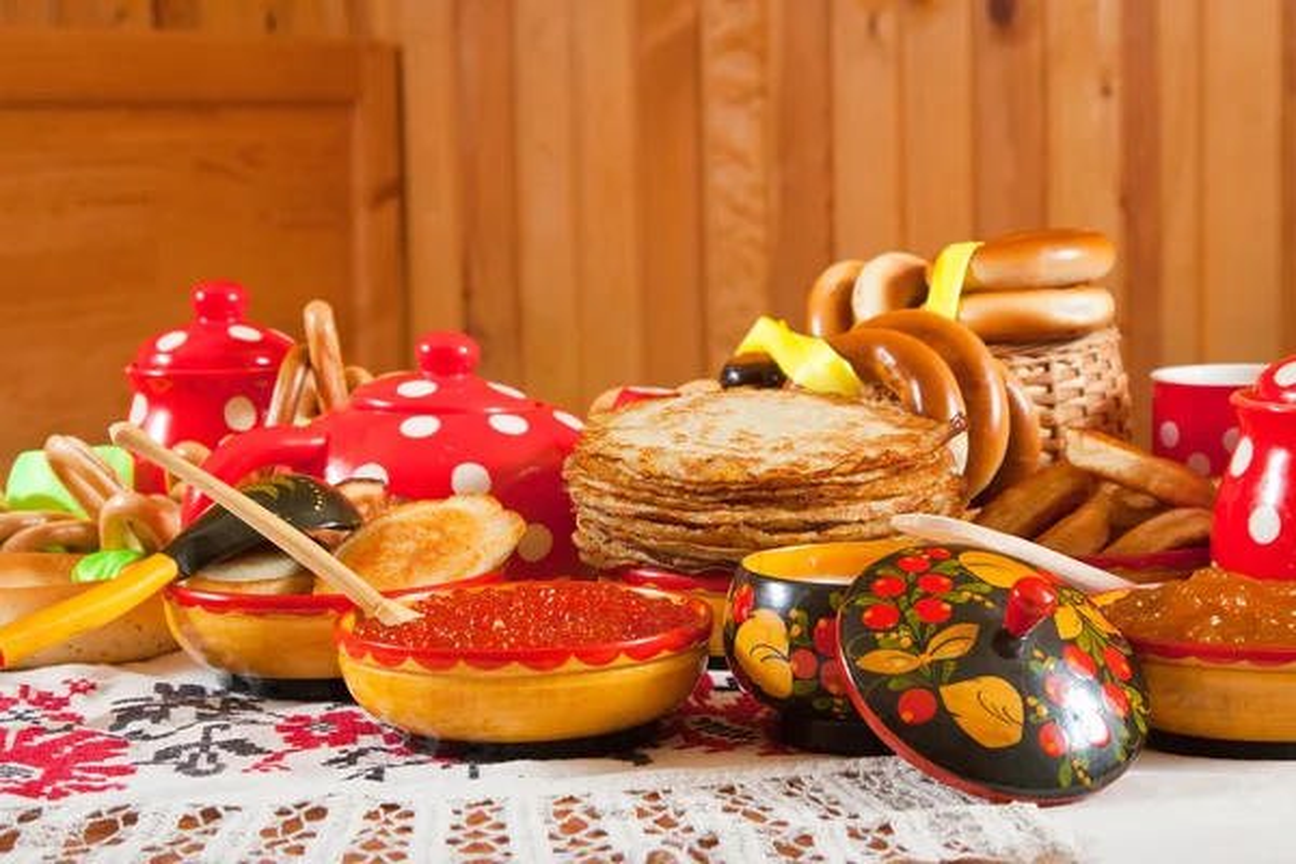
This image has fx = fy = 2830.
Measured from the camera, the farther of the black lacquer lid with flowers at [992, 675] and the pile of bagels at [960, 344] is the pile of bagels.
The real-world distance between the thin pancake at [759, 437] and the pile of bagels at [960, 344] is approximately 0.19 m.
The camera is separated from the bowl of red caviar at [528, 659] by 1.24 m.
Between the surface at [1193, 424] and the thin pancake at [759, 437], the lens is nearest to the thin pancake at [759, 437].
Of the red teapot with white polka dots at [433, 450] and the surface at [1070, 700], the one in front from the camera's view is the surface at [1070, 700].
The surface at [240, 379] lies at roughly 1.75 m from the camera.
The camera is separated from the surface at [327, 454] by 1.54 m.
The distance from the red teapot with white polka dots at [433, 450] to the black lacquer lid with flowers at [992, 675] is 0.43 m.
